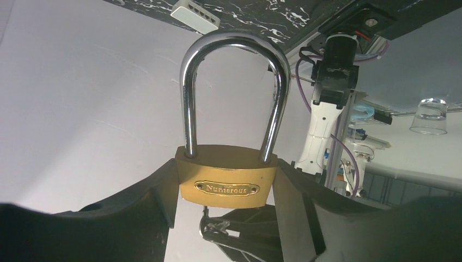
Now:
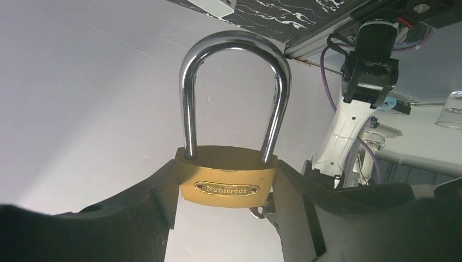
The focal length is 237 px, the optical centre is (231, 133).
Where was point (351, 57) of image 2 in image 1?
[317, 65]
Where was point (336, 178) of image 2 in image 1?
[318, 176]
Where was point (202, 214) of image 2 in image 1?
[193, 218]
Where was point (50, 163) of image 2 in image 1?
[49, 167]
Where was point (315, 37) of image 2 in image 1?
[292, 51]
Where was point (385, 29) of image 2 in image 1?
[346, 40]
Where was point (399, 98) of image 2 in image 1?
[378, 108]
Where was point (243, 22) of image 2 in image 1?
hidden
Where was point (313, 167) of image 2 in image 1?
[296, 166]
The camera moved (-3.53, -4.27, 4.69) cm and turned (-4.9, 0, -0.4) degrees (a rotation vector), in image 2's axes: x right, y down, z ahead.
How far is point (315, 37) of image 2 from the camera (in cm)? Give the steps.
Same point in image 1: (292, 51)
Lens distortion: small
Corrected for the turn = (292, 51) rotated by (4.9, 0, 0.4) degrees = (295, 28)
Parallax in x = 295 - 315 = -20 px
Pixels from centre = 295 - 231 = 64 px
Depth = (focal length * move right - pixels from centre * move ahead) / parallax = (237 * (-3.53) - 64 * 4.69) / (-20) = (-836.61 - 300.16) / (-20) = -1136.77 / (-20) = 56.8 cm
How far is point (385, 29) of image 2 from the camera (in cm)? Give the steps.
Same point in image 1: (346, 40)
Lens distortion: small
Corrected for the turn = (346, 40) rotated by (4.9, 0, 0.4) degrees = (351, 17)
Parallax in x = 351 - 385 = -34 px
Pixels from centre = 351 - 231 = 120 px
Depth = (focal length * move right - pixels from centre * move ahead) / parallax = (237 * (-3.53) - 120 * 4.69) / (-34) = (-836.61 - 562.8) / (-34) = -1399.41 / (-34) = 41.2 cm
